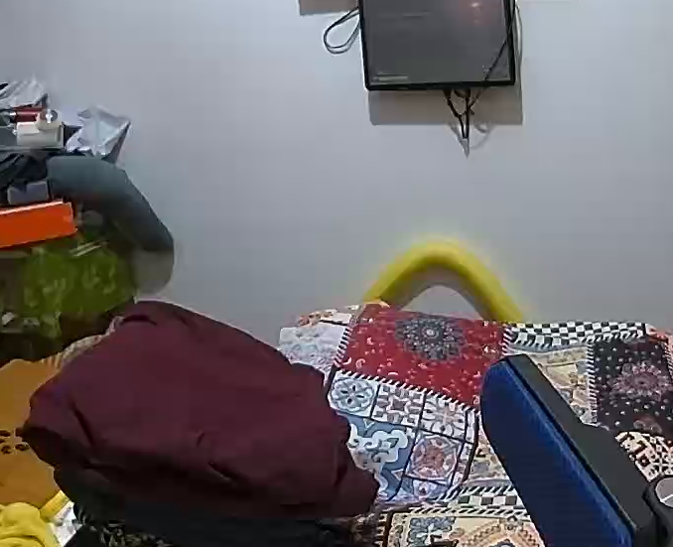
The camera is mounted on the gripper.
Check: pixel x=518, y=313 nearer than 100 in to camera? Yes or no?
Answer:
Yes
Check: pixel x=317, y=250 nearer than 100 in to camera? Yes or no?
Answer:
Yes
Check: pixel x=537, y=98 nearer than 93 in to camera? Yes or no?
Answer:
Yes
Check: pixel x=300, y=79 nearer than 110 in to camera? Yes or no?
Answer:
Yes
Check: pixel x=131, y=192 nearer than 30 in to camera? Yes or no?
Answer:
No
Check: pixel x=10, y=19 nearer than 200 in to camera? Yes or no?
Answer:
Yes
